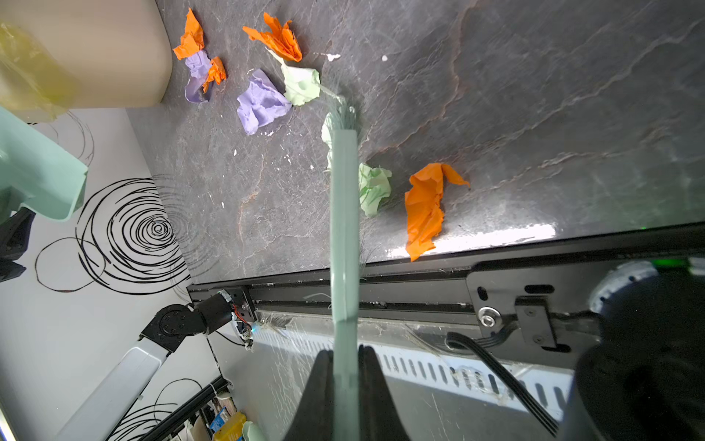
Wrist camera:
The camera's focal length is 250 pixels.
**Who is nearer to the camera, the point at [177, 353] or the point at [462, 391]?**
The point at [462, 391]

**Compare the point at [213, 202] with the point at [210, 132]: which one is closer to the camera?**
The point at [210, 132]

**Give me the direct distance from the point at [213, 202] to the point at [296, 400].**
39.0 cm

**Where along the depth axis is the point at [296, 400], counting from the camera?**
46.8 cm

**I'm wondering how far the point at [177, 353] is from the point at [210, 132].**
64.4 cm

**Compute the depth of the point at [316, 245] in camera coordinates.**
31.2 cm

**What's the camera's distance to the point at [283, 273]?**
38.3 cm

